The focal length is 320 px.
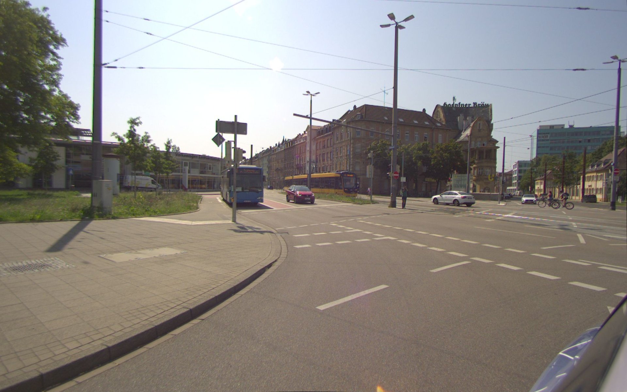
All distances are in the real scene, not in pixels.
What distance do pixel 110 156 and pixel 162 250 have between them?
30.7 m

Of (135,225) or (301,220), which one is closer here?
(135,225)

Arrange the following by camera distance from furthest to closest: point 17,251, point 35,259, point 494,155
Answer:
1. point 494,155
2. point 17,251
3. point 35,259

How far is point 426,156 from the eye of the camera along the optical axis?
71.2m

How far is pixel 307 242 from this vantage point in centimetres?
911

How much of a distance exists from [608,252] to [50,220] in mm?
16504

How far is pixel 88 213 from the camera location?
12.5 metres

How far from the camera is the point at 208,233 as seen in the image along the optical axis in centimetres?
1013

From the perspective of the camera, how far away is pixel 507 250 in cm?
814

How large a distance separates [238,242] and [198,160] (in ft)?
204

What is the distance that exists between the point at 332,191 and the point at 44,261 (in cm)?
3731

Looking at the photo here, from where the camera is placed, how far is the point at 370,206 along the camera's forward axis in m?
24.1

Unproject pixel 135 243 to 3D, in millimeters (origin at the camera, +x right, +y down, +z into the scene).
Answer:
(-4325, 1232, 8038)

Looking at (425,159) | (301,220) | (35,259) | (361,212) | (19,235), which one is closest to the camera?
(35,259)

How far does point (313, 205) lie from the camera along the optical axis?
80.9 feet

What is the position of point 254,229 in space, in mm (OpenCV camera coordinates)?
(-1979, 1275, 11635)

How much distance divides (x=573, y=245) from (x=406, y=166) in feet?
190

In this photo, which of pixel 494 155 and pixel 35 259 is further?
pixel 494 155

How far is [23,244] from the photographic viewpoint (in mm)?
7313

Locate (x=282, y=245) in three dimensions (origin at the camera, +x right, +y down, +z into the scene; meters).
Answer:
(-0.71, 1.36, 8.65)

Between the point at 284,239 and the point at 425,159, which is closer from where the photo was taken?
the point at 284,239

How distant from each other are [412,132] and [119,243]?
7251 cm

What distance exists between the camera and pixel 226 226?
1214 centimetres
